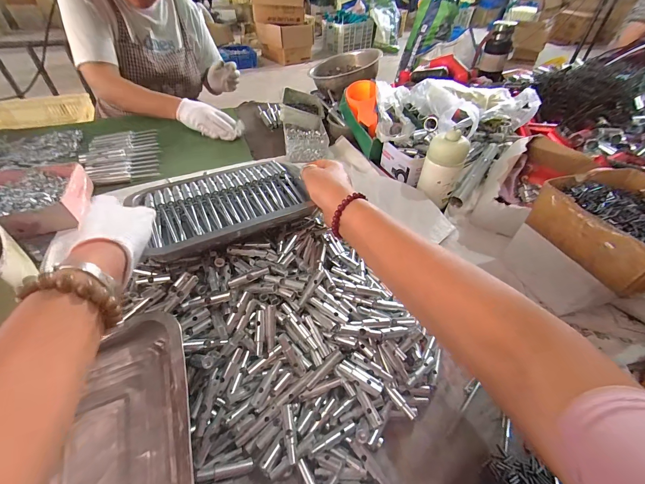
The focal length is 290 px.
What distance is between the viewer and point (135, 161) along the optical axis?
2.150ft

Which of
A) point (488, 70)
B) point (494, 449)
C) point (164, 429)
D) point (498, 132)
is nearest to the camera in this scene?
point (164, 429)

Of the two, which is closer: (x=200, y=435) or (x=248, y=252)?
(x=200, y=435)

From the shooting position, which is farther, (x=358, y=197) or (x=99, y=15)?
(x=99, y=15)

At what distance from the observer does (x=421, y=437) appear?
30.6 centimetres

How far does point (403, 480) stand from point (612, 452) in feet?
0.62

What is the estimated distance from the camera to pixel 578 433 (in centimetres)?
17.4

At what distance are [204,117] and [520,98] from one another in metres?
0.79

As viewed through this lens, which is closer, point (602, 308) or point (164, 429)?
point (164, 429)

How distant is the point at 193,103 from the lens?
78.5 cm

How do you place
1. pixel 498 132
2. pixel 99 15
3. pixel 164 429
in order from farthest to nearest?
pixel 99 15
pixel 498 132
pixel 164 429

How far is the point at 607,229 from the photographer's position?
32.2 cm

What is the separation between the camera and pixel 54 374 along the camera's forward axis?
0.609 feet

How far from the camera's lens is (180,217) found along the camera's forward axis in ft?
1.34

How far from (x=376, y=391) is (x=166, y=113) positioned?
848mm

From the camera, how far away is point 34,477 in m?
0.16

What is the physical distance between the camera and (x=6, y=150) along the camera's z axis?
0.69 meters

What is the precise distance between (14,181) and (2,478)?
2.008 feet

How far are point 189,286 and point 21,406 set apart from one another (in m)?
0.19

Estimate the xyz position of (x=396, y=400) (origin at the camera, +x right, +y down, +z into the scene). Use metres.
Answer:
(0.081, 0.173, 0.316)

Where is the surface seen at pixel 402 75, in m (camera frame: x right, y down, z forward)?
(0.260, -0.545, 0.945)

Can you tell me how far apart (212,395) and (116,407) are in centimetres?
8.8

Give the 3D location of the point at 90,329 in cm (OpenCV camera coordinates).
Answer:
(-18.1, 6.8, 22.6)
